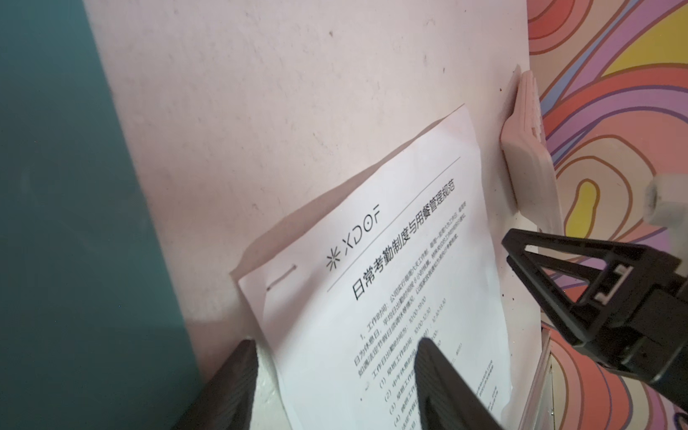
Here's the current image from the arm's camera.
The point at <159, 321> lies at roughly 3.0 in from the camera.
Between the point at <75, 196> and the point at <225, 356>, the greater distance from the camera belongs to the point at <225, 356>.
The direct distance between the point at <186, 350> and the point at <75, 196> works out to 1.9 in.
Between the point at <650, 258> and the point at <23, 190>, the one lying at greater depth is the point at <650, 258>.
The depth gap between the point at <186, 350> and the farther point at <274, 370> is 0.9 in.
